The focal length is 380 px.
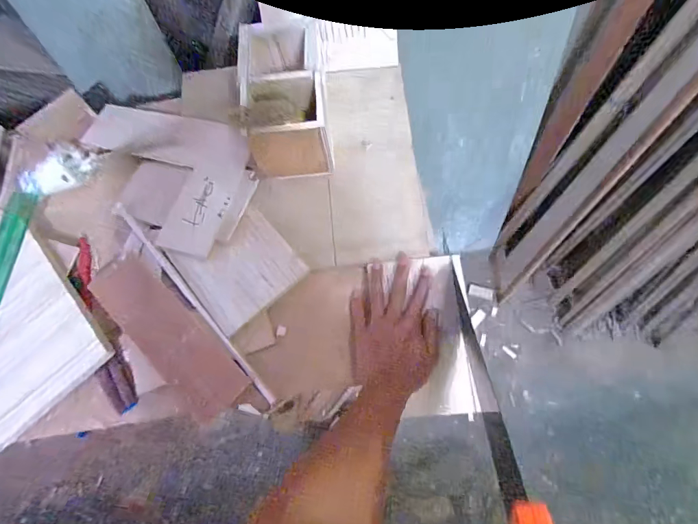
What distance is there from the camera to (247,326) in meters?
0.527

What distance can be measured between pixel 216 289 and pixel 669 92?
101.4 cm

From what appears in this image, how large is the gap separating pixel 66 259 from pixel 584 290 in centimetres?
134.2

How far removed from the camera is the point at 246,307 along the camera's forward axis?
20.84 inches

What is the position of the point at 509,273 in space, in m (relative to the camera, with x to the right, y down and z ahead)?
(0.539, 0.038, 1.289)

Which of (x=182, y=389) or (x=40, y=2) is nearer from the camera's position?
(x=182, y=389)

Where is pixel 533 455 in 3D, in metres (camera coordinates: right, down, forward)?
(0.576, 0.602, 1.195)

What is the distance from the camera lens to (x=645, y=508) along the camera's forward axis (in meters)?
1.154

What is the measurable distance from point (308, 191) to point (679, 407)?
1.368 metres

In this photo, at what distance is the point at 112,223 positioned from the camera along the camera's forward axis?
608 mm

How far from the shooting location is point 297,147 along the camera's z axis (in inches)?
22.45

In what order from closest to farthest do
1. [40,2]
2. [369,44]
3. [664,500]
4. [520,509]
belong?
[520,509] → [369,44] → [40,2] → [664,500]

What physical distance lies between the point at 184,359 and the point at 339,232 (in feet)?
0.916

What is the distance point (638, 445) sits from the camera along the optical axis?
119.7cm

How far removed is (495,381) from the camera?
124.9 cm

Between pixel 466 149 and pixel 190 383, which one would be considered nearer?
pixel 190 383

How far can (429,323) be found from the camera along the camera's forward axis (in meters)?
0.510

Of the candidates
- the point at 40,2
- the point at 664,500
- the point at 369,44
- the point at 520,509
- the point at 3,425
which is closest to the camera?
the point at 520,509

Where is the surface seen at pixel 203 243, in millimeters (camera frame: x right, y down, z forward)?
(-210, -26, 553)

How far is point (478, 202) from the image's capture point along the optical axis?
1.066 meters

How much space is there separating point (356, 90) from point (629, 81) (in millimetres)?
659

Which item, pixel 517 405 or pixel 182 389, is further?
pixel 517 405

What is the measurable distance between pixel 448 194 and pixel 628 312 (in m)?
0.749
